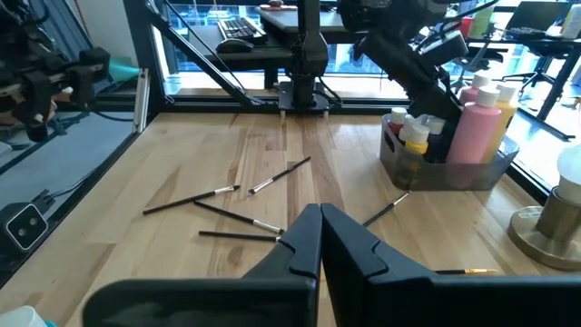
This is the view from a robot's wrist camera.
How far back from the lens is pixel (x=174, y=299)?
3.5 centimeters.
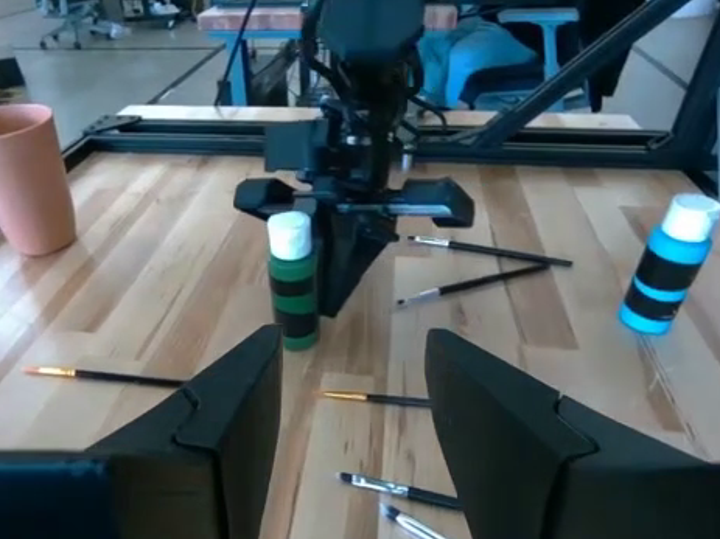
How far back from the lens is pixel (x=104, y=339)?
36.4 centimeters.
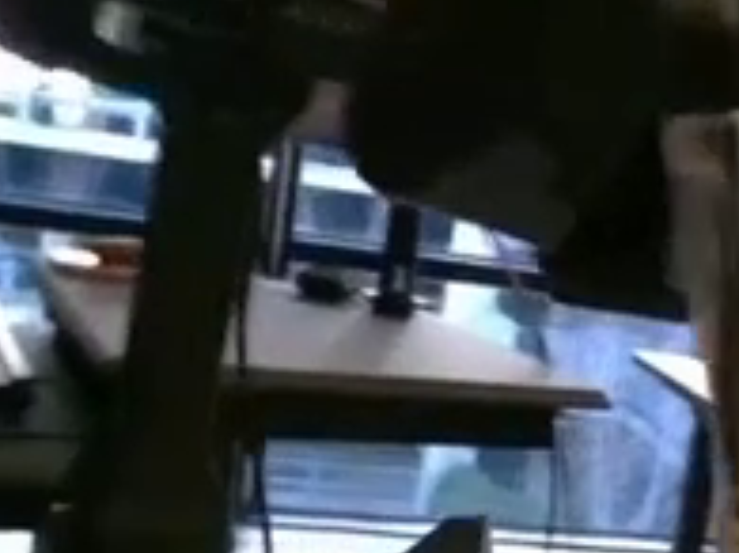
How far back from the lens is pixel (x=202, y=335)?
58.6 centimeters.
